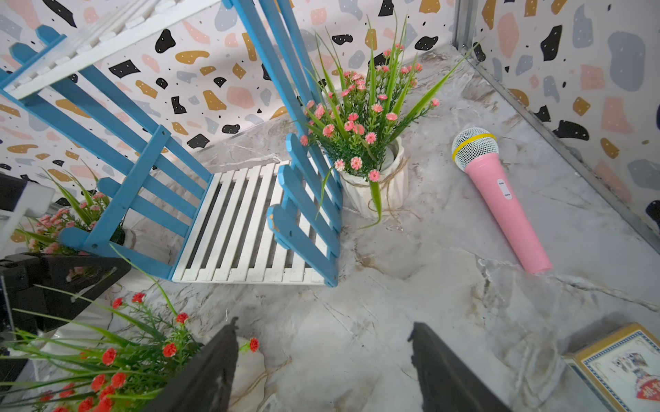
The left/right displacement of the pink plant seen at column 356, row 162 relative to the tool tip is three centimetres right.
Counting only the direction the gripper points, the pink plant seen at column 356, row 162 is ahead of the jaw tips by fourteen centimetres.
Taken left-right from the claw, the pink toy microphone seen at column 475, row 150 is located eighteen centimetres right.
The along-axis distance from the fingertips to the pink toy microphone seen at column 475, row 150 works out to twenty-two centimetres.
